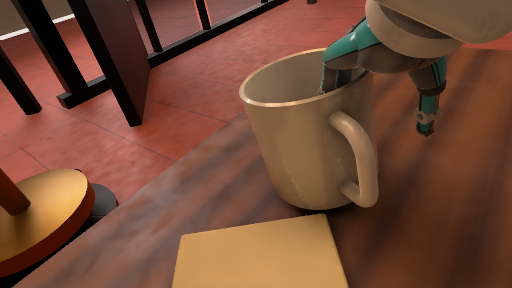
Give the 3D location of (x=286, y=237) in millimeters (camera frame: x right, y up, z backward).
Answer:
(23, -71, -224)

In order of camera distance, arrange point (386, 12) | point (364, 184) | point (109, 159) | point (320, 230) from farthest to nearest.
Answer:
point (109, 159)
point (320, 230)
point (364, 184)
point (386, 12)

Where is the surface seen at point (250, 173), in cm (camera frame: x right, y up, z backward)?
(-0.6, -3.0, -30.3)

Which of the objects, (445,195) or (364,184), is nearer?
(364,184)

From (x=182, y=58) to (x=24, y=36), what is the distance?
3.62m

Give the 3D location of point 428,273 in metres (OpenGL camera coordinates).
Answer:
(0.112, -0.084, -0.193)

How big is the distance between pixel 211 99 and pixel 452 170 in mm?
1350

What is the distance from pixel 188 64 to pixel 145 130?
2.650 feet

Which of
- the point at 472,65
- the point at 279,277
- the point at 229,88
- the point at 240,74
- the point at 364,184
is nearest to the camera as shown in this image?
the point at 364,184

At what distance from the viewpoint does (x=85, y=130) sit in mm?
1489

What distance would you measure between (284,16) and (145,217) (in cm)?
265.0

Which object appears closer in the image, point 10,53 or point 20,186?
point 20,186

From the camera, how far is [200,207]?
277 mm

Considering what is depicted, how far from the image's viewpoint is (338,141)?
20.2cm

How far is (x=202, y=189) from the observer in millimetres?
296

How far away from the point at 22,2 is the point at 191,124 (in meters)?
1.06

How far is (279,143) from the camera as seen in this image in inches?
8.30

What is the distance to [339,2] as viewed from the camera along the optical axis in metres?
2.68

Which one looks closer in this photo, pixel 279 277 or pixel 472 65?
pixel 279 277

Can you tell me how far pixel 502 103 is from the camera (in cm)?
32.4

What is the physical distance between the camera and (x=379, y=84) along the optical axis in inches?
15.93

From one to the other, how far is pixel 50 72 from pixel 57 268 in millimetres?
2798

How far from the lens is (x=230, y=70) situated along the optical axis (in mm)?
1803
